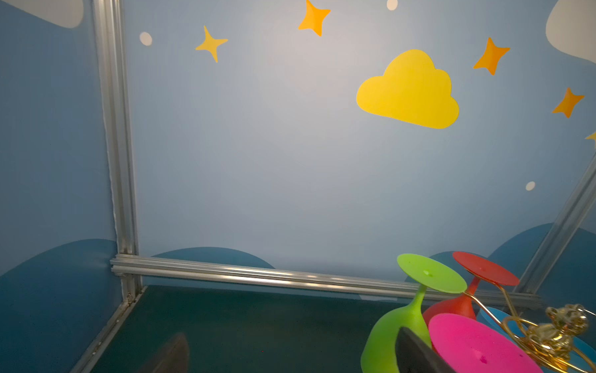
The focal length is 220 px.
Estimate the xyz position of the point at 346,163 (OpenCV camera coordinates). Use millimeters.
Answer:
(115, -46, 545)

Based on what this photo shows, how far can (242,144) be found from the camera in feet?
1.641

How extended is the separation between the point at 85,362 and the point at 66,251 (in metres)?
0.196

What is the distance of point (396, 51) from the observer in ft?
1.632

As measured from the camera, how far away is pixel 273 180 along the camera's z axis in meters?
0.529

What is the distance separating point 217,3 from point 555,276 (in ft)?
3.619

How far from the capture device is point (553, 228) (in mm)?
685

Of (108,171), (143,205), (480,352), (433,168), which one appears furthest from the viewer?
(433,168)

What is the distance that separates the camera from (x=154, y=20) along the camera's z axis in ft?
1.408

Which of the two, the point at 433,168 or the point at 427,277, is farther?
the point at 433,168

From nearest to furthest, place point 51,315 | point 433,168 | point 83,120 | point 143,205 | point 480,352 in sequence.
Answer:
point 480,352 < point 51,315 < point 83,120 < point 143,205 < point 433,168

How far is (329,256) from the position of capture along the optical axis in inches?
24.01

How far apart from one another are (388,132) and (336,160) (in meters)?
0.134

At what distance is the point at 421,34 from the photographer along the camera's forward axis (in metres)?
0.496

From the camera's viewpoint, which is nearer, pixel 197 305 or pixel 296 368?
pixel 296 368

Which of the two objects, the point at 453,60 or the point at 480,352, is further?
the point at 453,60

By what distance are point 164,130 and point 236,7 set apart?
258 mm

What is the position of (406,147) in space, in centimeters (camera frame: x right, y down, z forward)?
(25.7, -8.3, 55.7)

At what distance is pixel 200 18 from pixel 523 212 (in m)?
0.923

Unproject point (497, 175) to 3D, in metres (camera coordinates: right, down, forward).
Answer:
(0.523, -0.023, 0.614)

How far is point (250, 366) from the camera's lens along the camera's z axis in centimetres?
40.0

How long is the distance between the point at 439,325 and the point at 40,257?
21.08 inches

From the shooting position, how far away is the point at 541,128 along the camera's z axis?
1.940 ft
